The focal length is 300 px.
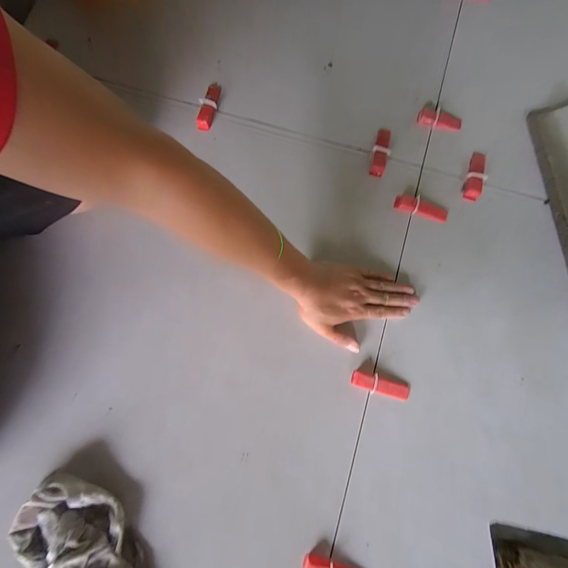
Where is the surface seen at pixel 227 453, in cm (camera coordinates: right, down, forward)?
(-8.2, 24.3, 43.6)

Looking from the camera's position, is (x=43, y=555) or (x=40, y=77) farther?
(x=43, y=555)

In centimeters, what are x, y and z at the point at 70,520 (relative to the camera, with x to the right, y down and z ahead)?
(-27.7, 30.8, 39.4)

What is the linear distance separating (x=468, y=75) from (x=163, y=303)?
1.96 metres

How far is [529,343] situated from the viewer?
45.5cm

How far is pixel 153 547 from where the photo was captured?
40.7 centimetres

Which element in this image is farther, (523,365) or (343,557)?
(523,365)

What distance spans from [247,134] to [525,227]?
0.49 m

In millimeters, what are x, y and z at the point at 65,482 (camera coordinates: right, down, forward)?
(-288, 262, 399)

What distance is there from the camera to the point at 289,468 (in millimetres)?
430

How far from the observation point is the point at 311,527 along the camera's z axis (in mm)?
418

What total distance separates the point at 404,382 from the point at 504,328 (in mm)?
185

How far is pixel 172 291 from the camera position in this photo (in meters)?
0.48

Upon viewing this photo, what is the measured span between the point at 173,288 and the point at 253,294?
12.5 centimetres

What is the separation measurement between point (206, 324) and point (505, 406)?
0.47 m

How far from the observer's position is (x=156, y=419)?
1.445ft

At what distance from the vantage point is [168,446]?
43.1cm

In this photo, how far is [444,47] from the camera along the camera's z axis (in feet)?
2.32

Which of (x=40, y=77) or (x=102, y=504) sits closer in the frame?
(x=40, y=77)

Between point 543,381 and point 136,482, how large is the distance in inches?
23.54

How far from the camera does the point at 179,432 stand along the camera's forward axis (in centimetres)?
43.7
